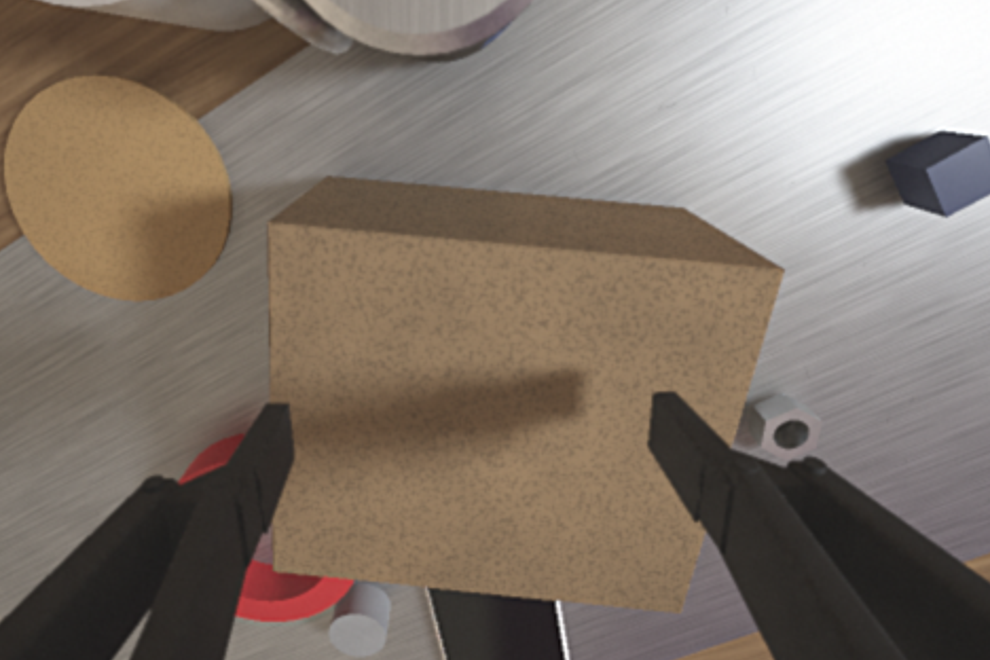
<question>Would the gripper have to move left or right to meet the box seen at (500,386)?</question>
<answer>right</answer>
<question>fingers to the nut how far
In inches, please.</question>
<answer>8.0 in</answer>
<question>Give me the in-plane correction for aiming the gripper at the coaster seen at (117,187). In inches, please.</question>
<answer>left: 6.0 in; up: 2.1 in</answer>
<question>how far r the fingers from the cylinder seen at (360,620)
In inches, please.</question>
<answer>8.5 in</answer>
